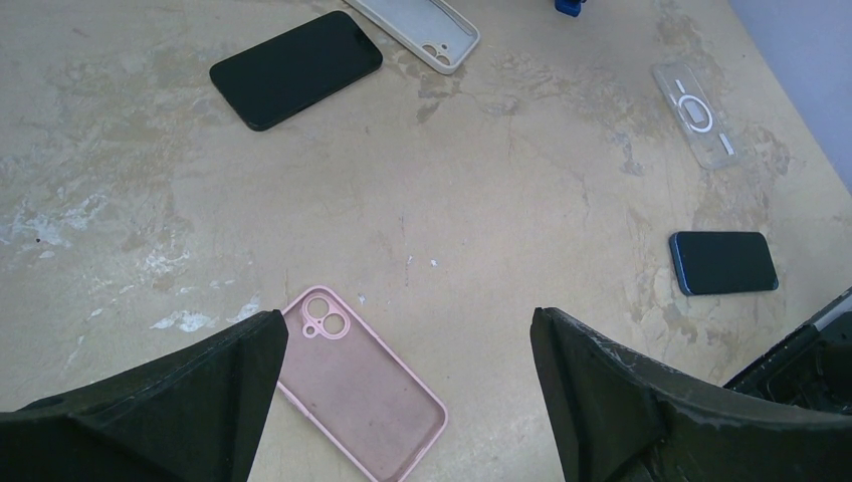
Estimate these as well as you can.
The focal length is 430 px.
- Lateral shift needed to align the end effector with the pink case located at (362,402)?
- 4.6 cm left.
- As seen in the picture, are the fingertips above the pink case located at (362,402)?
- Yes.
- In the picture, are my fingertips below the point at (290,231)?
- Yes.
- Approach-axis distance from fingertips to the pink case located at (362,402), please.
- 5.2 cm.
